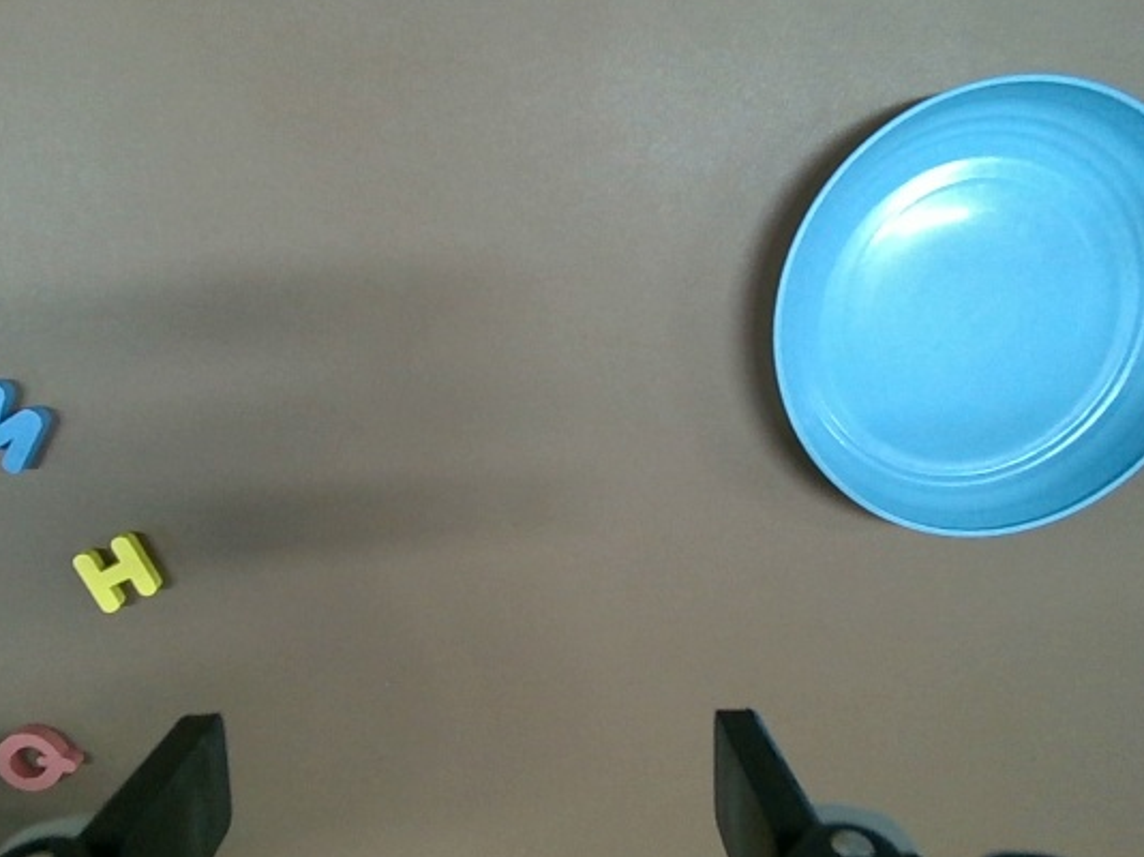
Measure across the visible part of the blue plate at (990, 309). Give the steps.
Physical span ≈ 19.7 cm
Opposite edges: (990, 80), (990, 534)
Span in pixels = 534 - 80 = 454 px
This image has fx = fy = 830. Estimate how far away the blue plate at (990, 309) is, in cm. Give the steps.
Distance from the camera = focal length · physical span / span in pixels = 830 · 19.7 / 454 = 36.0 cm
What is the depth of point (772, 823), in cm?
11.4
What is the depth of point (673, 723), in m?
0.422
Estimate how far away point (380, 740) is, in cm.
41.9
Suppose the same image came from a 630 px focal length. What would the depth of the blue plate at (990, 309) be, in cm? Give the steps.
Distance from the camera = focal length · physical span / span in pixels = 630 · 19.7 / 454 = 27.3 cm
